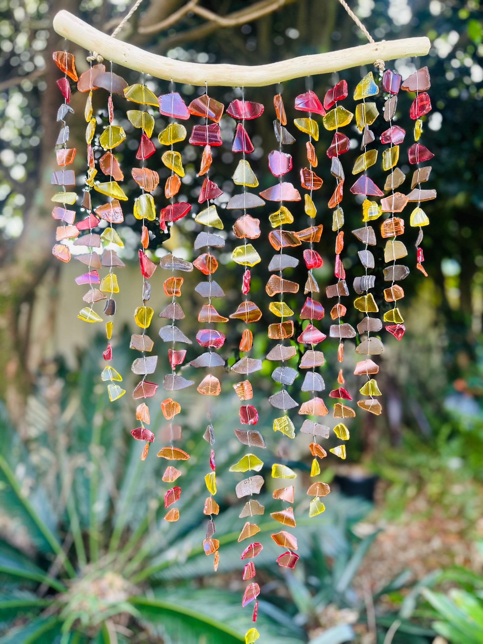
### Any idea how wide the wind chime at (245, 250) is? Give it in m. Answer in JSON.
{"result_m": 0.403}

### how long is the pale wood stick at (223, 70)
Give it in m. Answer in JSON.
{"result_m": 0.419}

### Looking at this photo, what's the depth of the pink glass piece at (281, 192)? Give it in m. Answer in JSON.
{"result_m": 0.628}

